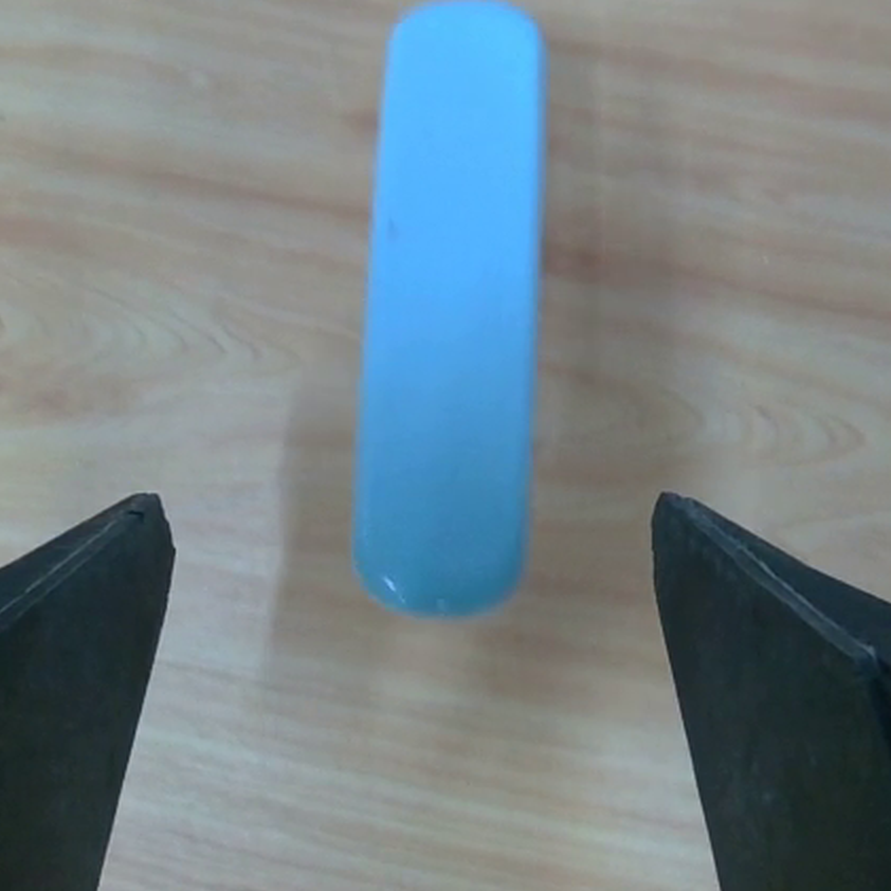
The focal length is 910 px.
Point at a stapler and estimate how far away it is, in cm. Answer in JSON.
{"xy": [449, 307], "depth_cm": 14.9}
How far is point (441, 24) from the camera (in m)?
0.158
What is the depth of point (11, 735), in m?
0.093
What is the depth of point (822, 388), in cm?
18.3
